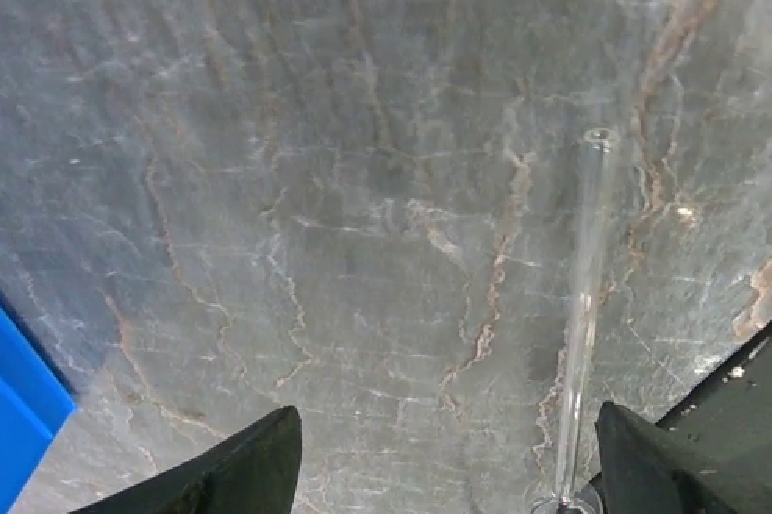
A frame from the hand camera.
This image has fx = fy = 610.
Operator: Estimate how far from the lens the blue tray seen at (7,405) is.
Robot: Approximately 22 cm.
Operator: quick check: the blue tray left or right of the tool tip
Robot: Left.
